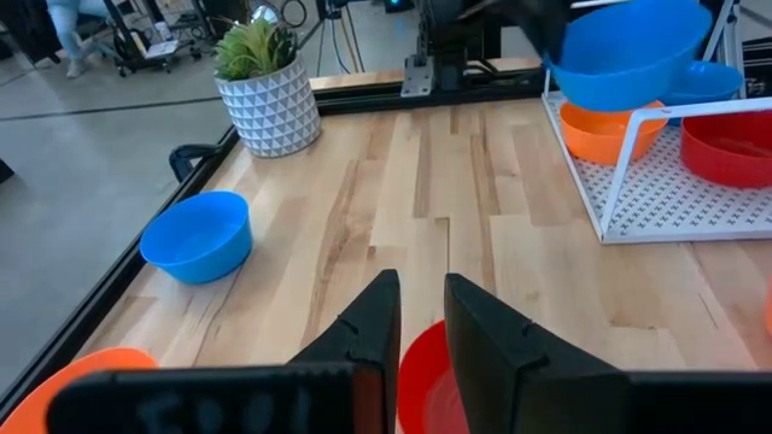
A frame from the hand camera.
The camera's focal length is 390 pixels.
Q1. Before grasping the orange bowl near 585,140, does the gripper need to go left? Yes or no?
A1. No

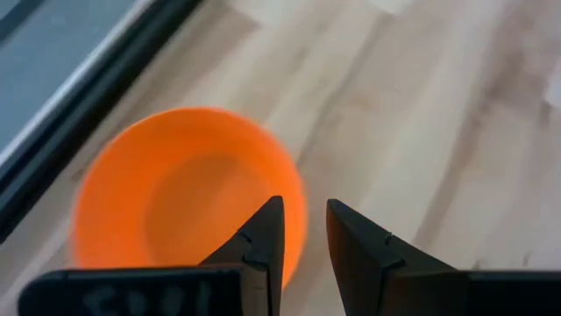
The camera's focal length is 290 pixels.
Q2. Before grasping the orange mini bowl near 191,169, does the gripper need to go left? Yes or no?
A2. Yes

